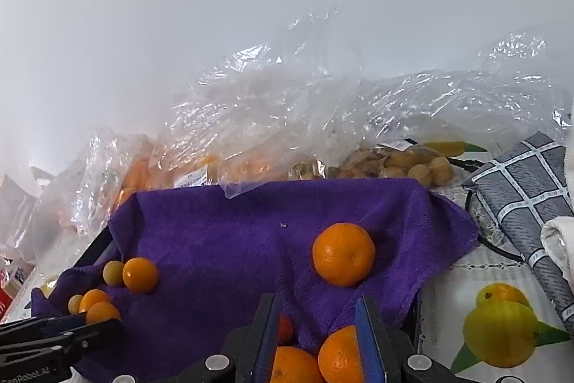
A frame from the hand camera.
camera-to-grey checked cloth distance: 0.197 m
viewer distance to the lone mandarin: 0.197 m
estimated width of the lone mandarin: 0.042 m
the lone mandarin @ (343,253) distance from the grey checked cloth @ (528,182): 0.153 m
